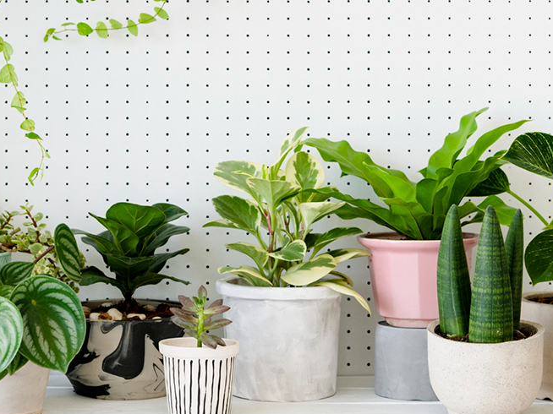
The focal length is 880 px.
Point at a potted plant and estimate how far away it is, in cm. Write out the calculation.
Pixel: (283, 277)
Edges: (283, 143), (291, 399)
Span in the image = sqrt((291 - 283)^2 + (399 - 143)^2) = 256 px
Physical span: about 29.5 cm
Distance = focal length * physical span / span in the image = 880 * 29.5 / 256 = 101.4 cm
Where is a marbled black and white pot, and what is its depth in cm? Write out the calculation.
Pixel: (122, 357)
Edges: (73, 387), (177, 325)
Span in the image = sqrt((177 - 73)^2 + (387 - 325)^2) = 121 px
Physical span: about 13.8 cm
Distance = focal length * physical span / span in the image = 880 * 13.8 / 121 = 100.4 cm
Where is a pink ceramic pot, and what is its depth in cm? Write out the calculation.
Pixel: (407, 276)
Edges: (406, 239), (407, 327)
Span in the image = sqrt((407 - 406)^2 + (327 - 239)^2) = 88 px
Physical span: about 10.1 cm
Distance = focal length * physical span / span in the image = 880 * 10.1 / 88 = 101.0 cm
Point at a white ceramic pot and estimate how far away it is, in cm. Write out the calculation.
Pixel: (283, 340)
Edges: (238, 278), (319, 399)
Span in the image = sqrt((319 - 238)^2 + (399 - 278)^2) = 146 px
Physical span: about 16.7 cm
Distance = focal length * physical span / span in the image = 880 * 16.7 / 146 = 100.7 cm
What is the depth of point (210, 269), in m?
1.15
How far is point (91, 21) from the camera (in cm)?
114.2
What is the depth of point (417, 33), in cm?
115.0
